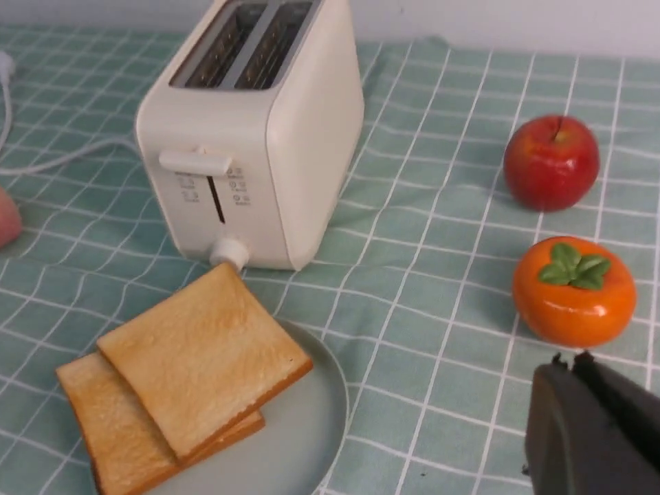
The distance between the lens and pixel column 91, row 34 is 97.7 centimetres.
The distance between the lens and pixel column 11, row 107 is 85.5 centimetres.
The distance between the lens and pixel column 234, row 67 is 50.6 centimetres.
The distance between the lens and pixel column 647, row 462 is 8.2 centimetres.
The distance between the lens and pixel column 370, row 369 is 47.5 centimetres.
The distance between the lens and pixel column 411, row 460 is 42.2 centimetres.
